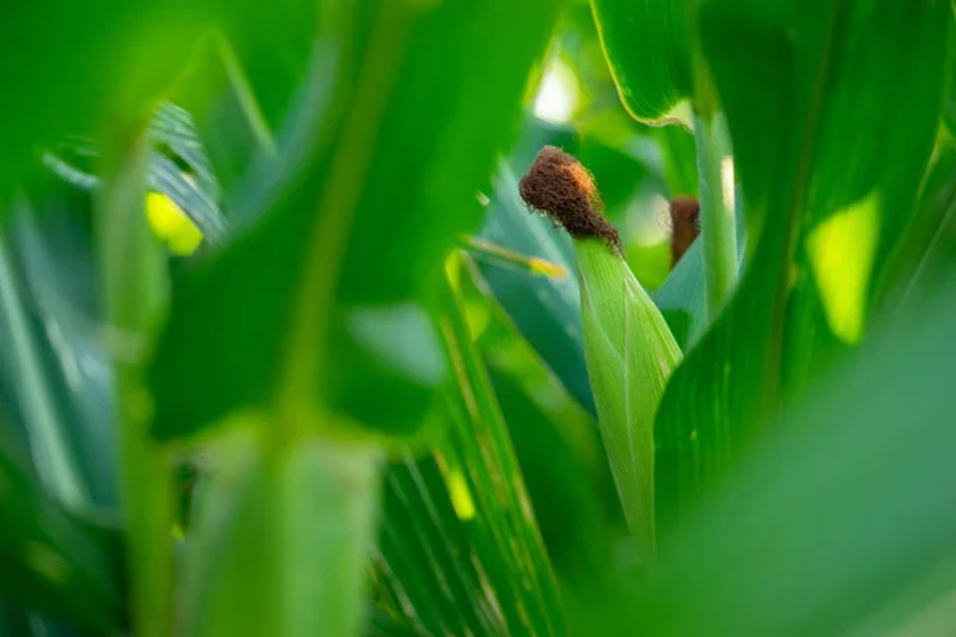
Give me the width of the green corn husk, please.
5.7 cm

Can you tell how far the green corn husk is from the camera?
107.9 cm

